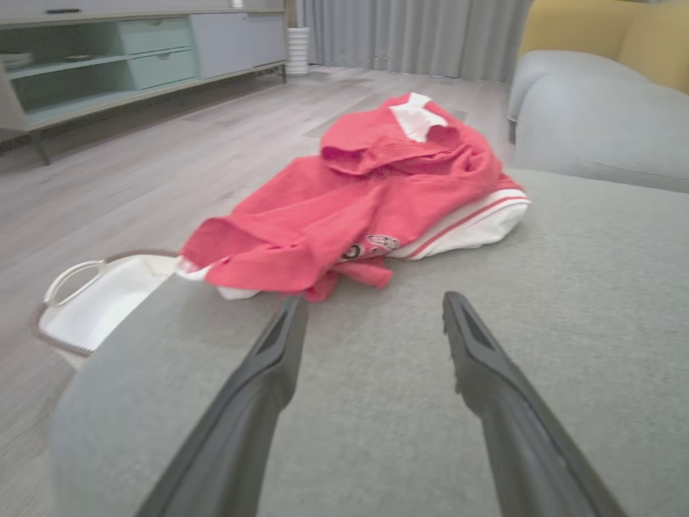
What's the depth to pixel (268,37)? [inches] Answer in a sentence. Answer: Along the camera's viewing axis, pixel (268,37) is 104.0 inches out.
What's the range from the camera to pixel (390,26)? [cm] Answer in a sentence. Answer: Pixel (390,26) has a depth from the camera of 346.7 centimetres.
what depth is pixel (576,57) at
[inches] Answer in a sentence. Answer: Pixel (576,57) has a depth from the camera of 74.1 inches.
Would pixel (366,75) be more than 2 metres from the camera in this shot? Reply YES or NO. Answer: YES
